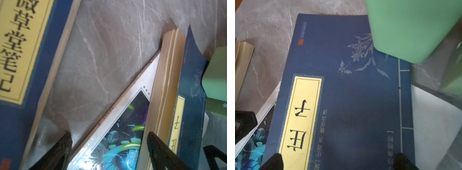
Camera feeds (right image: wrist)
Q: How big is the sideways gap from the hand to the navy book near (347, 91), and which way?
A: 1.2 cm right.
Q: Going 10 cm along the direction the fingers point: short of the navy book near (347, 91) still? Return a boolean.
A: False
